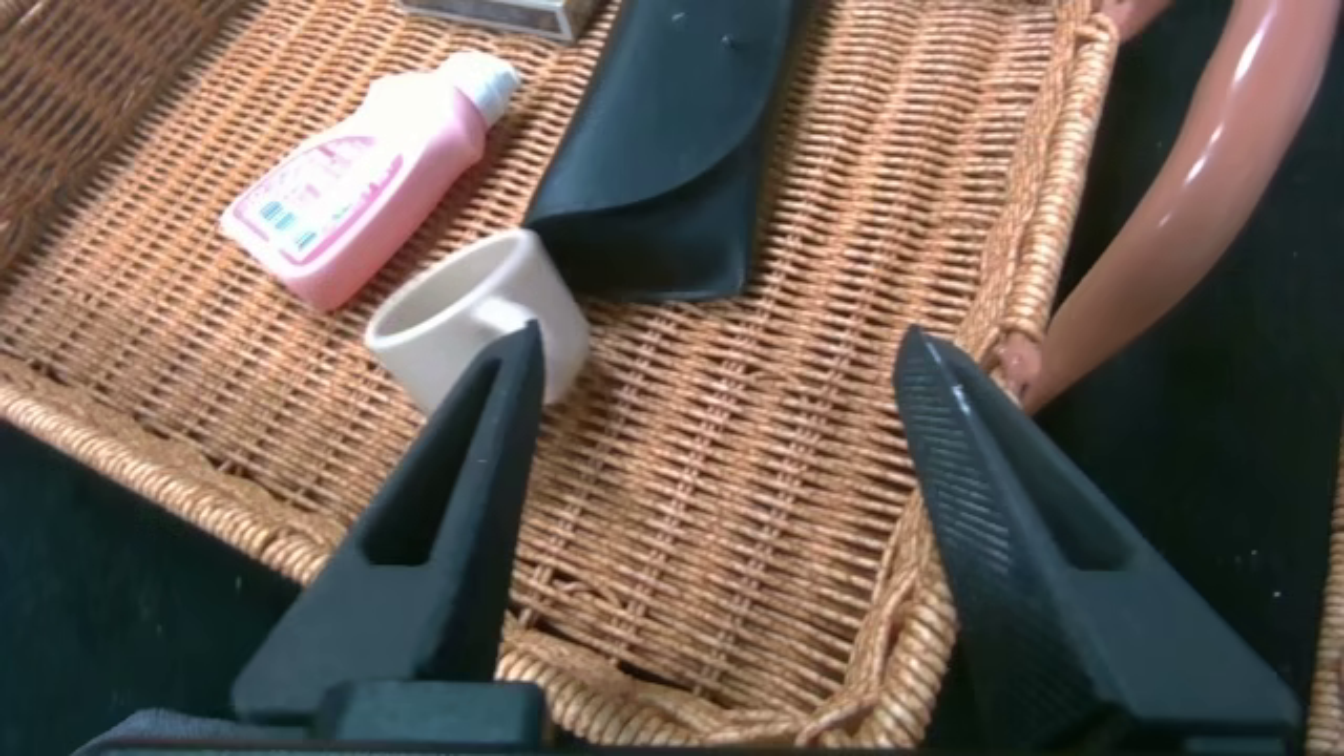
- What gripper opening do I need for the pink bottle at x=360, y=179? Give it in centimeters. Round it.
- 5 cm or so.
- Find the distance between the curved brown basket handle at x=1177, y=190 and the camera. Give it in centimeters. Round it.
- I'd estimate 10 cm.
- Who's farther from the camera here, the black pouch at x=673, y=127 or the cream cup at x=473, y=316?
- The black pouch is more distant.
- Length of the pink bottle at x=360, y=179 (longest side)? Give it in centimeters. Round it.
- I make the pink bottle at x=360, y=179 about 11 cm.
